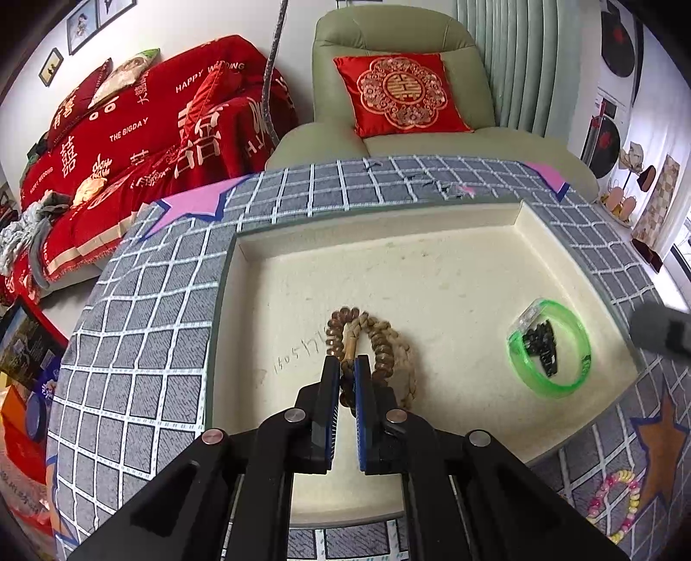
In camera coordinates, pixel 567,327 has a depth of 16.3 cm.
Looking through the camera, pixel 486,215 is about 23.1 cm away.
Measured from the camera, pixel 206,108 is 64.2 cm away.
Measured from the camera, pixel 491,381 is 14.7 cm away.
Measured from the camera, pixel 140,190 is 66.2 cm away.
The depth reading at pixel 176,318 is 19.8 cm.
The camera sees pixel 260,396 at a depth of 15.3 cm.
